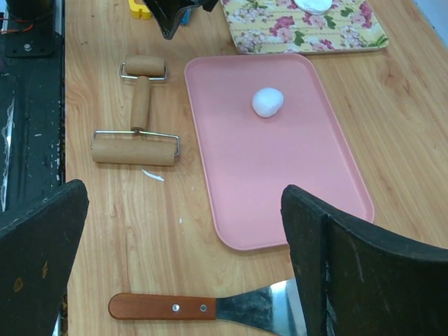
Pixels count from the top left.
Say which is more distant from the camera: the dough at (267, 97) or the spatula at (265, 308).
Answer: the dough
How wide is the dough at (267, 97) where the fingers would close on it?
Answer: 1.8 inches
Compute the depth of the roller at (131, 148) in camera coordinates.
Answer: 17.0 inches
